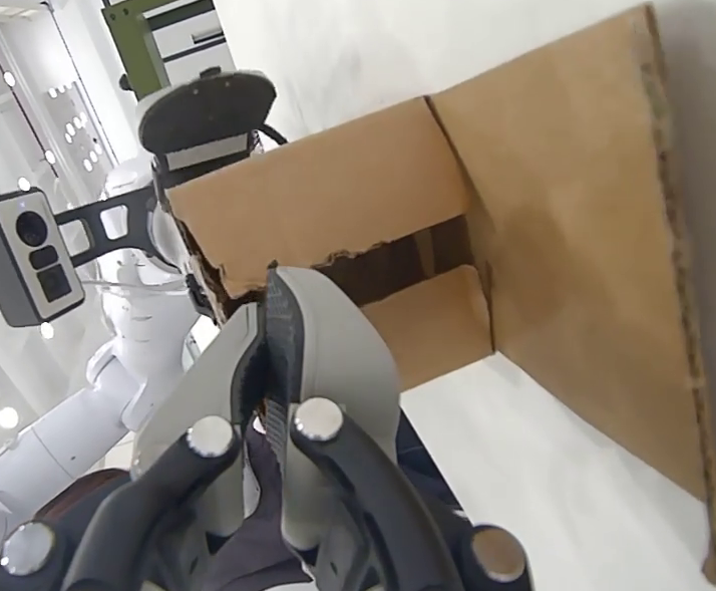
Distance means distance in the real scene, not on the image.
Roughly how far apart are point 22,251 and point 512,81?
0.223 m

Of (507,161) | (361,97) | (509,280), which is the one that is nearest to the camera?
(507,161)

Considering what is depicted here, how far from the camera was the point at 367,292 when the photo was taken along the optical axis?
0.153 meters

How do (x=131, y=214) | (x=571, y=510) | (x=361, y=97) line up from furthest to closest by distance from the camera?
1. (x=131, y=214)
2. (x=361, y=97)
3. (x=571, y=510)

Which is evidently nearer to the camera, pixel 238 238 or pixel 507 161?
pixel 507 161

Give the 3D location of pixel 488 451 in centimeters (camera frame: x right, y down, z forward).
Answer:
(5.3, 6.5, 20.7)

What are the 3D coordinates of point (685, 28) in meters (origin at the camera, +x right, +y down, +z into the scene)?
(0.038, -0.031, 0.059)

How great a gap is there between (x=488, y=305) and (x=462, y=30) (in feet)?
0.237

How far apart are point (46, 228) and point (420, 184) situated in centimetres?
19.5

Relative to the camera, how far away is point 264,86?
0.596 feet

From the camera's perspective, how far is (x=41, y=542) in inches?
2.52

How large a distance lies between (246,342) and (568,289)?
0.069m

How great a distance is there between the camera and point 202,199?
12.4 centimetres

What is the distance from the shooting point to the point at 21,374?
16.512 ft

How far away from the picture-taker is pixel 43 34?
5.768 meters

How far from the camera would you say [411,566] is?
0.213 feet

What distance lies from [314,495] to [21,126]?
316.62 inches

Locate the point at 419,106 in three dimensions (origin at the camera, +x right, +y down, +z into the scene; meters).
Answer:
(0.015, -0.050, 0.131)

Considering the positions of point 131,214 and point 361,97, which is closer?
point 361,97

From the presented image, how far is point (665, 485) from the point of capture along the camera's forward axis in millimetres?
98

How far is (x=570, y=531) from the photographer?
15.3cm

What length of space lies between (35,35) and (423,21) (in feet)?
26.054
